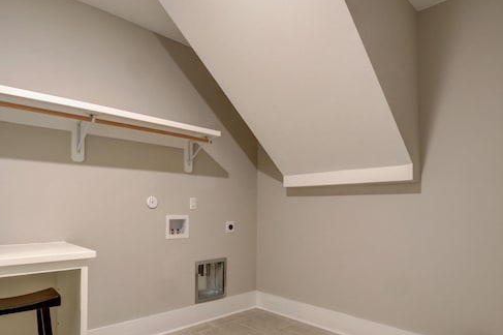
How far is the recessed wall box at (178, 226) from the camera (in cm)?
284.8
